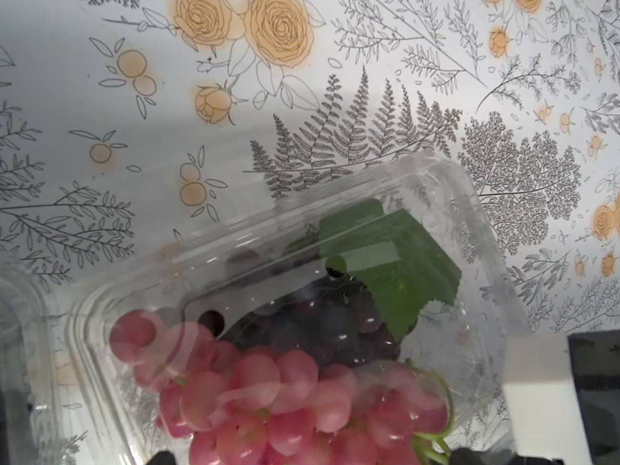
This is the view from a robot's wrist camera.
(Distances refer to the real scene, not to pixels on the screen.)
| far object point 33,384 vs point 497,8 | Point 497,8 |
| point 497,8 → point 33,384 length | 14.2 inches |
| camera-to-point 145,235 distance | 6.9 inches |
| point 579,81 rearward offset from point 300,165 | 4.5 inches |
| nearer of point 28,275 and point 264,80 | Point 28,275 |
